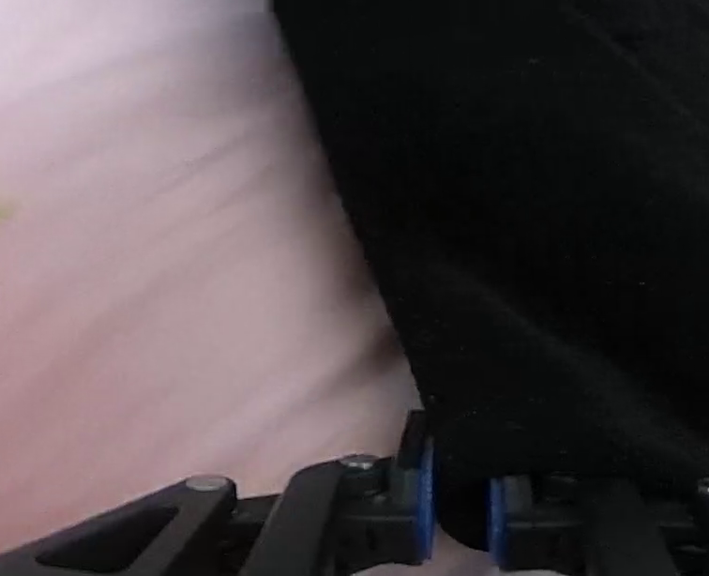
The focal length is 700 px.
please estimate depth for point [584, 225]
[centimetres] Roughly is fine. about 15 centimetres
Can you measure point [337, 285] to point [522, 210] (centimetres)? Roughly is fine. about 5 centimetres
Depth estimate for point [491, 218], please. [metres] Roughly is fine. about 0.16 metres
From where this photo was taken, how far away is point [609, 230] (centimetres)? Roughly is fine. about 15 centimetres
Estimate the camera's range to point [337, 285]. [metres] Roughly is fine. about 0.18 metres
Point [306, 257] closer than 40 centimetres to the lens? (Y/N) Y
